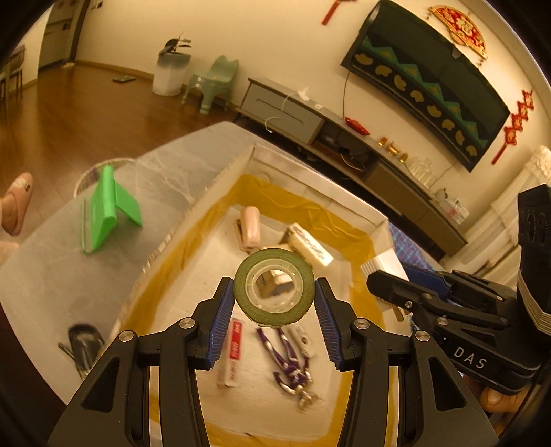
Query: Estimate the camera's range to the spot at pixel x=328, y=49. Report lengths in m. Number only.
Result: 1.187
Query: Of the spot at pixel x=396, y=157 and the spot at pixel x=251, y=279, which sits deeper in the scene?
Result: spot at pixel x=396, y=157
Query: What is the depth value of the spot at pixel x=242, y=272? Report lengths in m. Number only.
Result: 0.122
Query: please estimate depth for the spot at pixel x=188, y=332
Report lengths in m. Number only.
Result: 0.070
Query: What's the range from the camera to the spot at pixel x=297, y=217? Report lengths in m. Number only.
Result: 0.321
